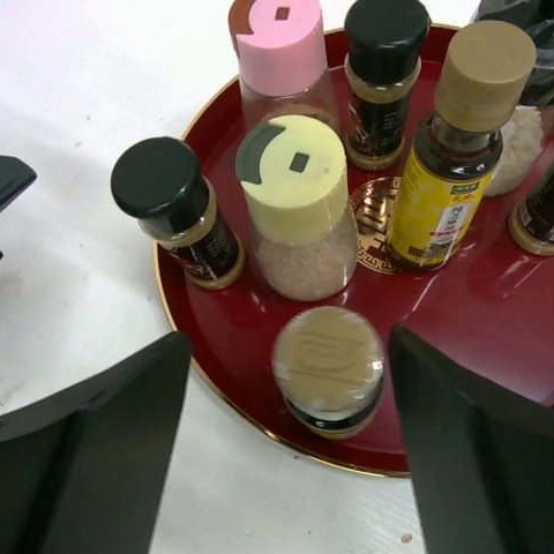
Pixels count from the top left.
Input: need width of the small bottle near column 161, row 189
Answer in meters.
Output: 0.037 metres
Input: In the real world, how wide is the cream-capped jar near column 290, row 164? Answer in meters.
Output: 0.043 metres
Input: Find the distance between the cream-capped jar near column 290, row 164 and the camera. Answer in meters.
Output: 0.190 metres
